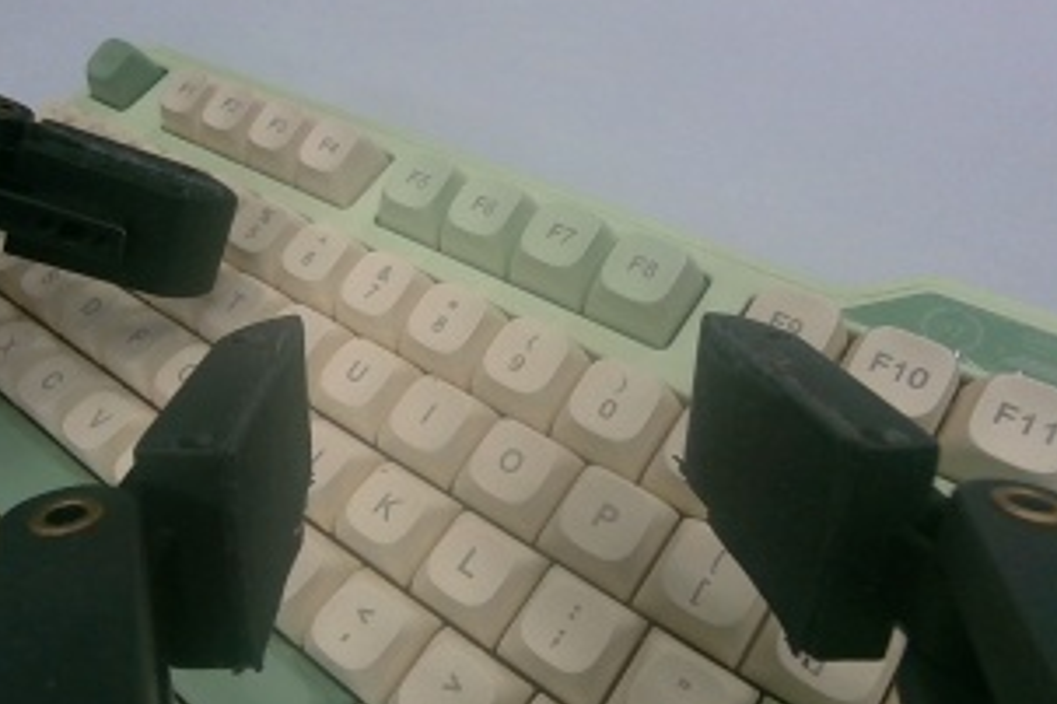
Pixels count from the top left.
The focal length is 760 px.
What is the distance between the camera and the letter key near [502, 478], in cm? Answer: 13.5 centimeters
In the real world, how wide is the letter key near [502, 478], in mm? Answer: 16 millimeters
